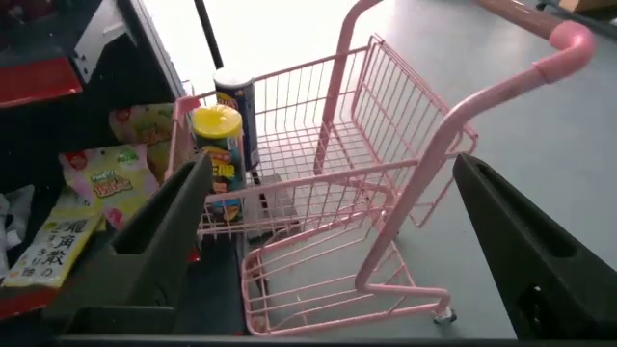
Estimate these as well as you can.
distance from the yellow-lidded can at pixel (x=220, y=154) to the spot at (x=237, y=296) is roughly 65.9 centimetres
distance from the spot at (x=24, y=222) to the spot at (x=423, y=324) is roughly 110.4 centimetres
distance from the spot at (x=226, y=41) to the spot at (x=444, y=80) is roughly 168.6 centimetres
